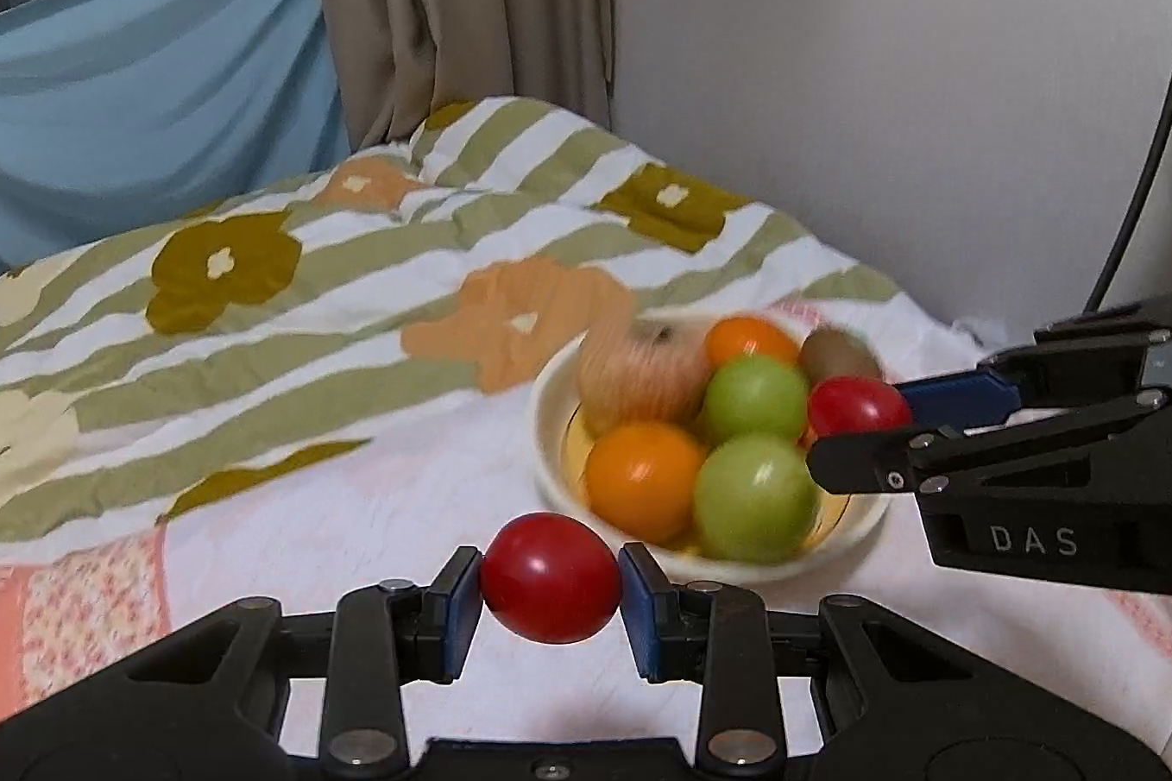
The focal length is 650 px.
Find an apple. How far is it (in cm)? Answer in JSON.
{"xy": [758, 492], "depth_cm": 24.1}
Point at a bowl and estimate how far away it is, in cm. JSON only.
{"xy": [561, 437], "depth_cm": 34.7}
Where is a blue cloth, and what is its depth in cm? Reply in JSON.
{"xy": [173, 83], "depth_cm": 105.4}
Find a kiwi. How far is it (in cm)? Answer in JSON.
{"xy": [829, 351], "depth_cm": 30.8}
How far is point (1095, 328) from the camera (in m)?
0.141
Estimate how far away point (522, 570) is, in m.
0.137
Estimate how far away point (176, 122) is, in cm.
110.9
